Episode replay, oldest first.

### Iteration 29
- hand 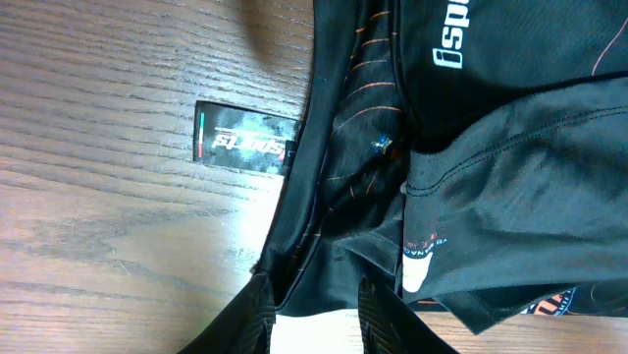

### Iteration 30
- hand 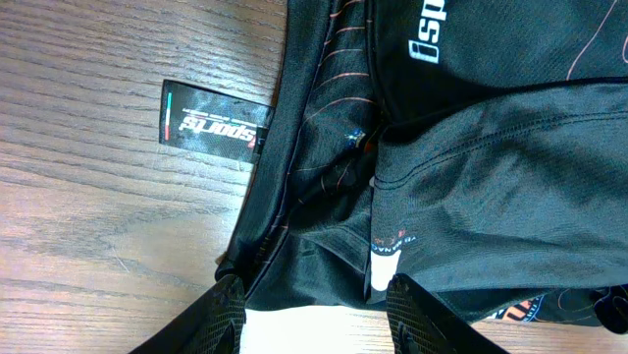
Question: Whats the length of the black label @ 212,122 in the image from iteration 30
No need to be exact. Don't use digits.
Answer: Five centimetres.

